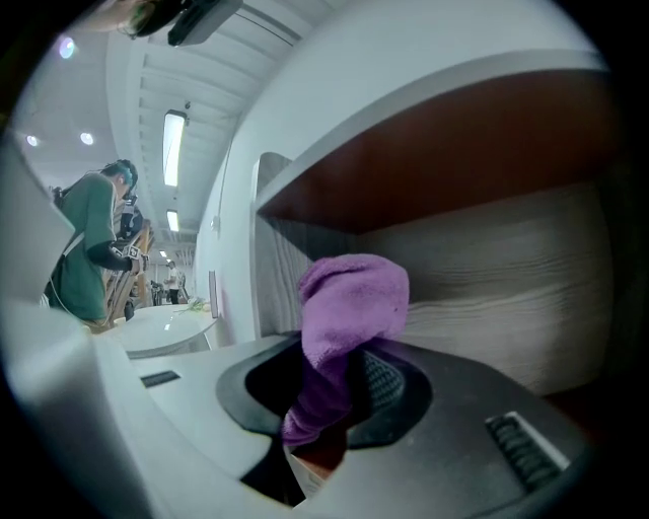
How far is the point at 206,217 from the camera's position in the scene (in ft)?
5.417

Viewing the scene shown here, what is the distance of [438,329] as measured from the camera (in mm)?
126

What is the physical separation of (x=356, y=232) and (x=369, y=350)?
0.451 feet

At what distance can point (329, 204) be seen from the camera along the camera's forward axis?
0.332 feet

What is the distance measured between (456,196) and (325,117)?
31.3cm

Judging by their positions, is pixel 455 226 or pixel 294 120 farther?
pixel 294 120

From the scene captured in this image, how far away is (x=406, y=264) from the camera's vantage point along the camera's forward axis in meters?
0.155

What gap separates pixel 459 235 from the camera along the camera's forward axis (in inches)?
4.67

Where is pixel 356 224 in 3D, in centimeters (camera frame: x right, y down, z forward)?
(3.2, -3.3, 15.2)

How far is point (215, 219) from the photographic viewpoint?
0.876 m

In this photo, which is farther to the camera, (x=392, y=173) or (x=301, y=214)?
(x=301, y=214)

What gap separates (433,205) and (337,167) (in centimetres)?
9.8

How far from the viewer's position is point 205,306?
31.19 inches

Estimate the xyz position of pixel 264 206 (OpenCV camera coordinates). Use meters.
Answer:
(-0.040, -0.034, 0.094)

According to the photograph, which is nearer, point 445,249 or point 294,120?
point 445,249

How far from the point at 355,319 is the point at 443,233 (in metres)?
0.127

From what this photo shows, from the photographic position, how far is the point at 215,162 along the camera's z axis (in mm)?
1653
